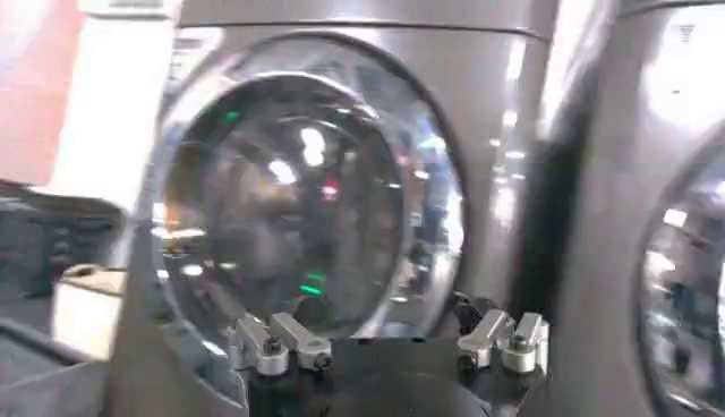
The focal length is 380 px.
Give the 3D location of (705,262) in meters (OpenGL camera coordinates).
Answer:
(0.391, -0.054, -0.430)

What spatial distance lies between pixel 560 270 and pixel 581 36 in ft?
1.07

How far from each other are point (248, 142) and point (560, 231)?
50.9 centimetres

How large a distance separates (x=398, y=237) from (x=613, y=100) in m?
0.33

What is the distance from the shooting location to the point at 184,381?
630 mm

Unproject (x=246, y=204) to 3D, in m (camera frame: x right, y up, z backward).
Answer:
(-0.205, 0.019, -0.637)

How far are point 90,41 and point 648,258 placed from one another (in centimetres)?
245.6

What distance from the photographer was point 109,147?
1.80m

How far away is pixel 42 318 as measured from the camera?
1410 mm

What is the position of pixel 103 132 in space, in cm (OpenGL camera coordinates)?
(-128.7, 40.9, -181.4)

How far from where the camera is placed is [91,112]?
1.85 meters

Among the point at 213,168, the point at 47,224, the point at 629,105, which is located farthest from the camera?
the point at 47,224

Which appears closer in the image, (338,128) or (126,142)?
(338,128)

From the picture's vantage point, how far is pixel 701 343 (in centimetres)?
43.0

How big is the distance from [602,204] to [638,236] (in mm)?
55

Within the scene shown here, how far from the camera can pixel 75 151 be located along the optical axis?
73.38 inches

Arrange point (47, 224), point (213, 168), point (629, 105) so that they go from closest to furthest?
1. point (629, 105)
2. point (213, 168)
3. point (47, 224)

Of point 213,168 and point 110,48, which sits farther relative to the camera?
point 110,48

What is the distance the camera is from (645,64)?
45.7cm

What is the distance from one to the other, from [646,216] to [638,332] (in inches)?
5.50

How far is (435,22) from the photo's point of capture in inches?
21.46

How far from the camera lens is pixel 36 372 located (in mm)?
698
